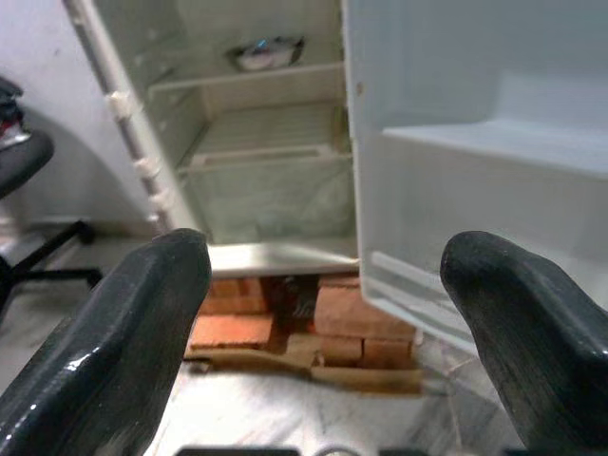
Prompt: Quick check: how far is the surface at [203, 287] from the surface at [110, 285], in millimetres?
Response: 35

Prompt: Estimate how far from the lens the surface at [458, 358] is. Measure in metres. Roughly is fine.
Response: 0.91

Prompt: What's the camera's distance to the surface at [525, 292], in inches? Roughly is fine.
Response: 3

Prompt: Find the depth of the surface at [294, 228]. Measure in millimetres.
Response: 912

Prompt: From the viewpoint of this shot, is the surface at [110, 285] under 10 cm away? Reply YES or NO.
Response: YES

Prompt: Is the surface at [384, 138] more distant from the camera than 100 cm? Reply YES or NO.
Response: NO

